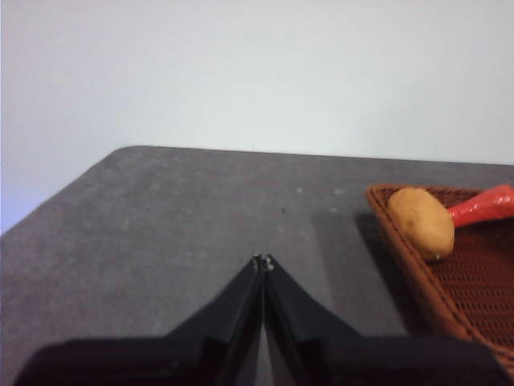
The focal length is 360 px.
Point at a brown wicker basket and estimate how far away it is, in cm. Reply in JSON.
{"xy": [463, 291], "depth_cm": 36.2}
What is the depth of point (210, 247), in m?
0.437
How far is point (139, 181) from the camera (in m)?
0.609
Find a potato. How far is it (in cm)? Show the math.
Location: (422, 217)
Edge pixels: (400, 190), (450, 252)
Apparent size = √((450 − 400)² + (252 − 190)²) = 80 px
Real size ≈ 8.8 cm
Distance from the camera = focal length × real size / apparent size = 360 × 8.8 / 80 = 39.6 cm
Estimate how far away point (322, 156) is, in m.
0.776
